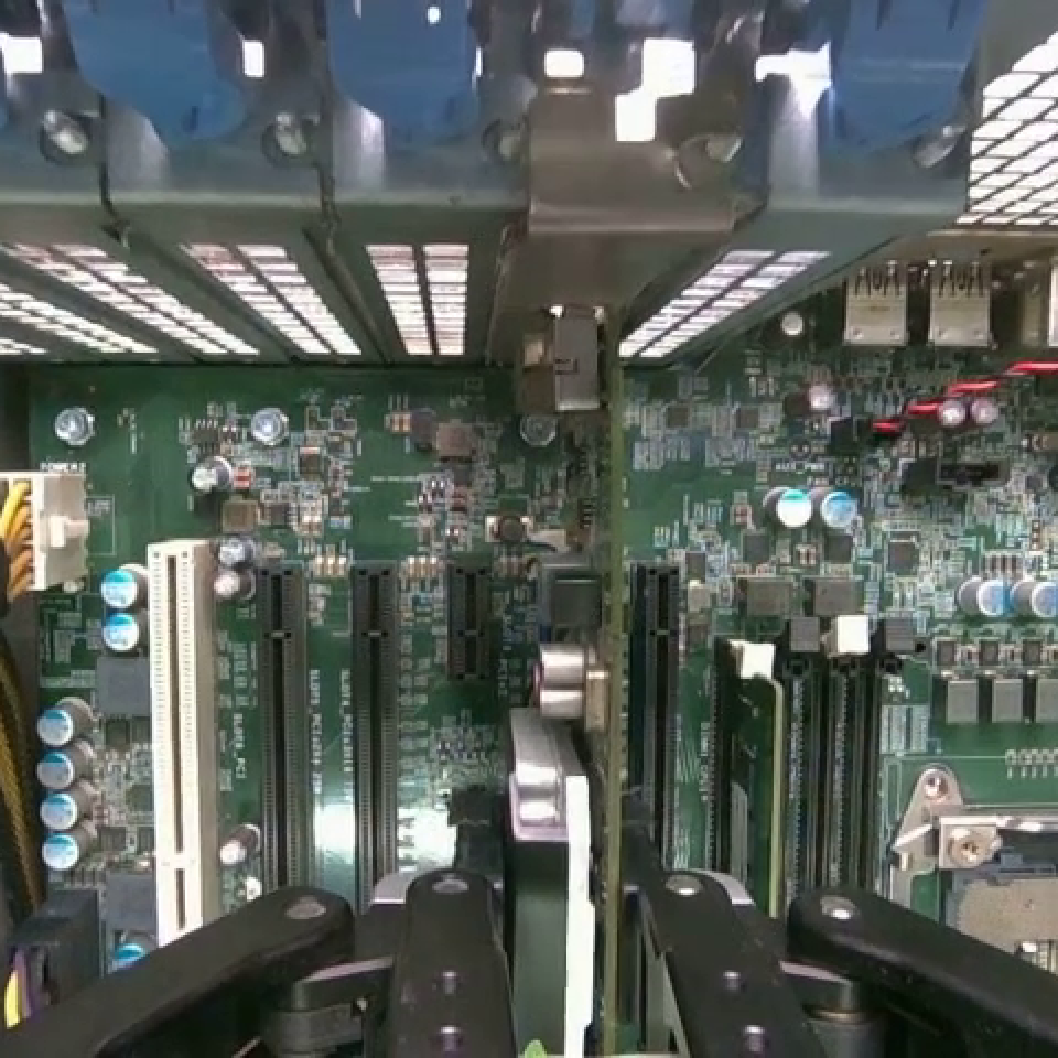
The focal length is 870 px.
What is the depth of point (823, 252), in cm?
9.8
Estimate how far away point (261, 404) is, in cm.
18.9
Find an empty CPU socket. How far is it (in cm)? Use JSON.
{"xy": [1032, 882], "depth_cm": 20.0}
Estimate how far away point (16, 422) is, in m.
0.187
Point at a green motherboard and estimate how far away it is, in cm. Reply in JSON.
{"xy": [393, 474], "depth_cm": 19.1}
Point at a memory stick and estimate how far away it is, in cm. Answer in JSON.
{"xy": [752, 761], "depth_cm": 18.0}
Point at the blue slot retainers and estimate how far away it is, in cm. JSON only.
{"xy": [384, 65], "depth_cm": 7.1}
